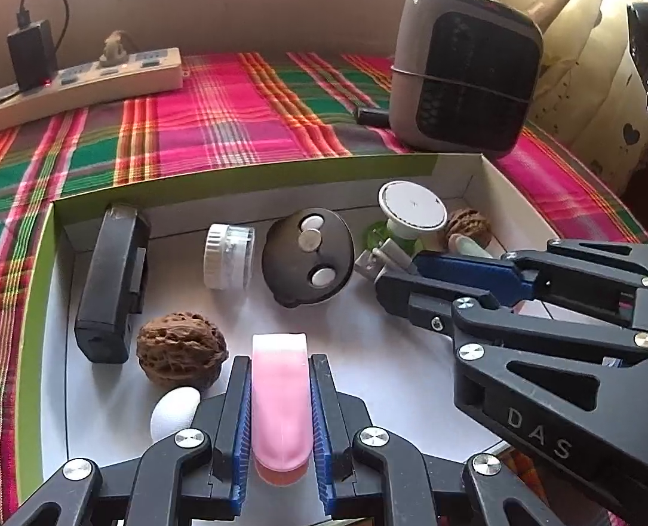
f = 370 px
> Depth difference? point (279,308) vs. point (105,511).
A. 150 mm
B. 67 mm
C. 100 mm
C.
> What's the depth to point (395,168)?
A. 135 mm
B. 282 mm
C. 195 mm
C.
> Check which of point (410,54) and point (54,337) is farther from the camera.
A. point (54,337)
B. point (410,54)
B.
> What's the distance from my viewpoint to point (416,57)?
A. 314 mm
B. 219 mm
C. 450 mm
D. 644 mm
B.
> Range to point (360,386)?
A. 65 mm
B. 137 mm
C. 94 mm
B.
